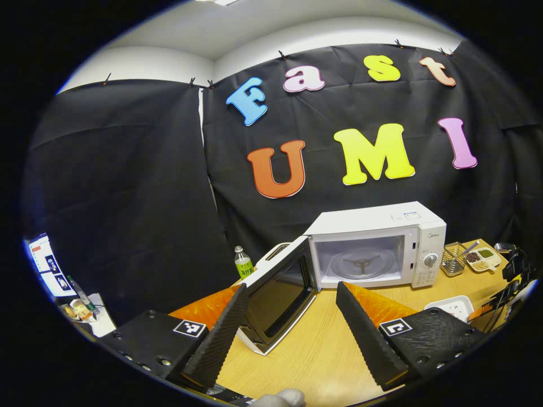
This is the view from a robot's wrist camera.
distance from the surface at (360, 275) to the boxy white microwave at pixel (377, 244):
147 millimetres
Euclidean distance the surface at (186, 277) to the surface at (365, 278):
838 millimetres
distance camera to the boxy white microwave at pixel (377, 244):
534 millimetres
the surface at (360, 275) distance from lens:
470 millimetres
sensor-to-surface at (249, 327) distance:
258 millimetres
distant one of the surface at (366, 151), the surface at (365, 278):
the surface at (366, 151)
